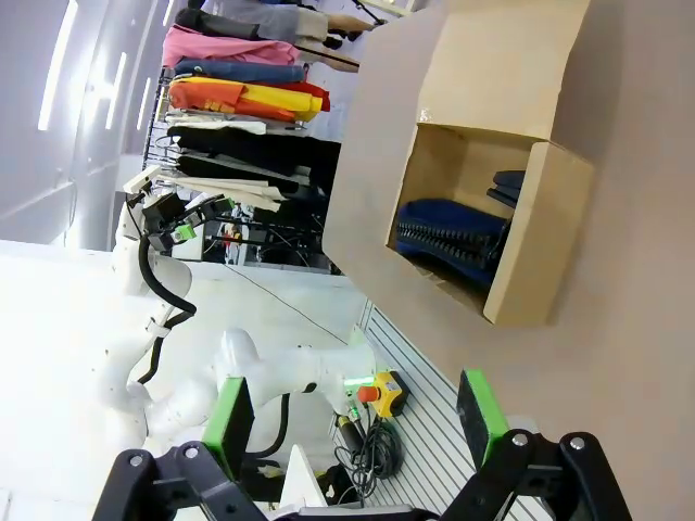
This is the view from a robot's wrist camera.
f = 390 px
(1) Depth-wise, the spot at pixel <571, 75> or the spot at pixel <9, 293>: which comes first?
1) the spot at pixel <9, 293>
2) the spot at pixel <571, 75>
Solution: 2
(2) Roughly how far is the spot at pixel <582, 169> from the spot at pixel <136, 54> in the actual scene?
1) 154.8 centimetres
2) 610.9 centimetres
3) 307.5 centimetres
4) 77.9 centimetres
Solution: 2
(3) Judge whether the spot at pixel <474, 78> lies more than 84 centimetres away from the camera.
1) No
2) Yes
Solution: 1
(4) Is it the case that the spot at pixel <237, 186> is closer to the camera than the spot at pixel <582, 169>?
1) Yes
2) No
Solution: 2
